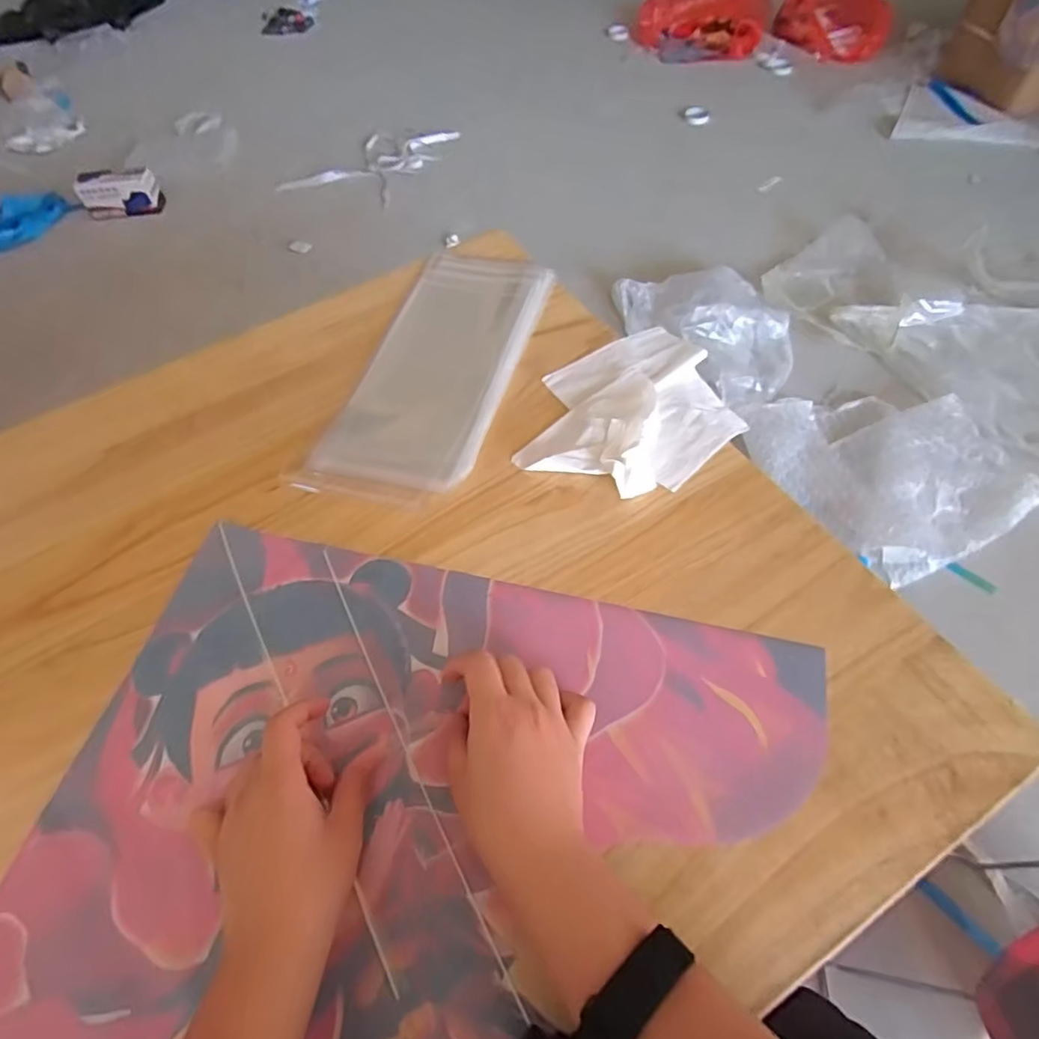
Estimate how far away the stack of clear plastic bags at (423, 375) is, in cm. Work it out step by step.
Edge pixels: (515, 260), (369, 494)
Real size ~ 29.8 cm
Size in the image = sqrt((515 - 369)**2 + (494 - 260)**2) = 276 px
Focal length ~ 590 px
Depth = focal length * real size / size in the image = 590 * 29.8 / 276 = 63.7 cm
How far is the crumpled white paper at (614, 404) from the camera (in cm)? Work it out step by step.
Edge pixels: (541, 432), (745, 431)
Real size ~ 20.4 cm
Size in the image = sqrt((745 - 541)**2 + (432 - 431)**2) = 204 px
Depth = focal length * real size / size in the image = 590 * 20.4 / 204 = 59.0 cm
